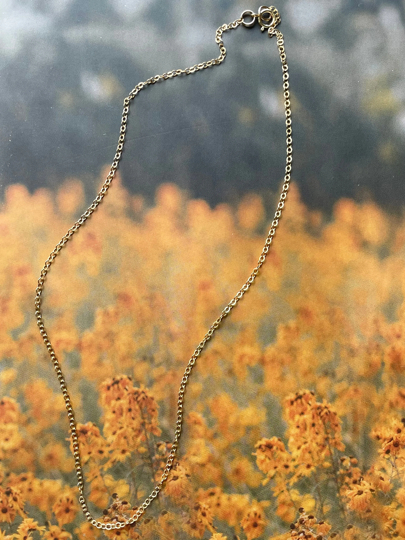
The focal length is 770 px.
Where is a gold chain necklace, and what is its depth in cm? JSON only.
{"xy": [247, 21], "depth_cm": 28.2}
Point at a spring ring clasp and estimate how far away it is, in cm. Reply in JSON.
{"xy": [262, 18], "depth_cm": 28.1}
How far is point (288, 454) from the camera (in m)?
0.251
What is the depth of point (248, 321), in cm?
26.1
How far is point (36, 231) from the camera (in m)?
0.266
